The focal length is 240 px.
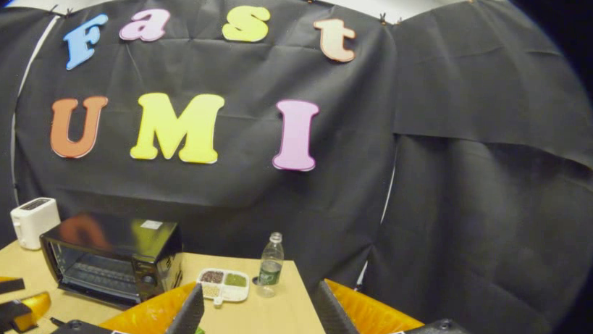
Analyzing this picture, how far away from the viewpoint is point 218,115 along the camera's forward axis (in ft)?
2.654

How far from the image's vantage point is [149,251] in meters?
0.406

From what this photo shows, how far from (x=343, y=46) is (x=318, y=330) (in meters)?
1.165

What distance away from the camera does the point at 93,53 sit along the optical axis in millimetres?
613

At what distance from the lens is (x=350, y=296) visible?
4.54 inches

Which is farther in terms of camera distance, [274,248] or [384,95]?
[384,95]

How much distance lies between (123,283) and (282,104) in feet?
2.792

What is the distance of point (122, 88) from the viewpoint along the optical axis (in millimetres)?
694

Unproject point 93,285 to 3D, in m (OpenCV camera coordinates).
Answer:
(-0.509, 0.335, 0.344)

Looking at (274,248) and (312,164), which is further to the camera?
(312,164)

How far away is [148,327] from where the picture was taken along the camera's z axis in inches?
2.52

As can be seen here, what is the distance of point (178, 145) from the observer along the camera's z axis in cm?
78.3

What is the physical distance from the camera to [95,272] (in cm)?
39.3

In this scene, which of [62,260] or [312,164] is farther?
[312,164]

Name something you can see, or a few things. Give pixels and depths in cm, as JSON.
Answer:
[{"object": "oven", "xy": [114, 256], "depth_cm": 35.1}]

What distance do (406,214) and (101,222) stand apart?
3.437ft

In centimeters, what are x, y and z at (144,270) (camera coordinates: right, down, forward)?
(-31.0, 24.0, 36.0)

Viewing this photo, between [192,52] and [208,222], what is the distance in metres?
0.785
